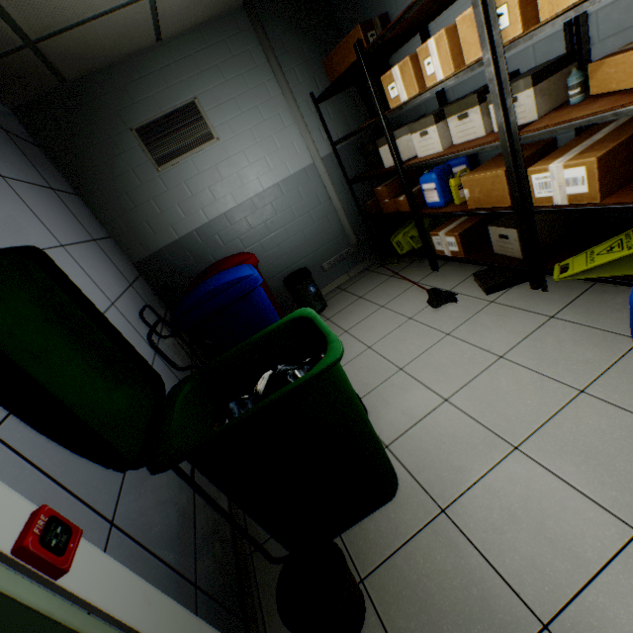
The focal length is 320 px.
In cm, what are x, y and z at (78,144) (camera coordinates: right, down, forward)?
(-241, -174, 321)

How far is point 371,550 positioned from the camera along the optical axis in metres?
1.56

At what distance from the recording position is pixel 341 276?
15.1 feet

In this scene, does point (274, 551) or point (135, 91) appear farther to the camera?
point (135, 91)

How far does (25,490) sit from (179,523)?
757 millimetres

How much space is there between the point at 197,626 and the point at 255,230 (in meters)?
3.66

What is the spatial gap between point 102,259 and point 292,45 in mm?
3203

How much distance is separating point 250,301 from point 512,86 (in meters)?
2.37

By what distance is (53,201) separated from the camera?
8.32 feet

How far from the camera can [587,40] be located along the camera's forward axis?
200 cm

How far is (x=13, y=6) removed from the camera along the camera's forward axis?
2021 millimetres

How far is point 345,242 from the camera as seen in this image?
4.52 metres

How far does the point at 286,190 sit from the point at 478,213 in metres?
2.36

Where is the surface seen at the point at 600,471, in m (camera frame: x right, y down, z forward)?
(1.25, 0.68, 1.39)

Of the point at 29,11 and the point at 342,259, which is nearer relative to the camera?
the point at 29,11

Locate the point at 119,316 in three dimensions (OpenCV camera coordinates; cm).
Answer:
(-145, 0, 233)

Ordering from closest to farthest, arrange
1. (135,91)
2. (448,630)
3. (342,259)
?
(448,630) → (135,91) → (342,259)

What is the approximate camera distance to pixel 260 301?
2.69m

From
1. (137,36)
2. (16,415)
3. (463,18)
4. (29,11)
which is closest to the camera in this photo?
(16,415)

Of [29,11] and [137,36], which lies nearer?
[29,11]

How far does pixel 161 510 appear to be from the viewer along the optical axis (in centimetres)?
140

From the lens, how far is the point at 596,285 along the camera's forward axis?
2.30m

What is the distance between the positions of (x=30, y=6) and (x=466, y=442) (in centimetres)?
389
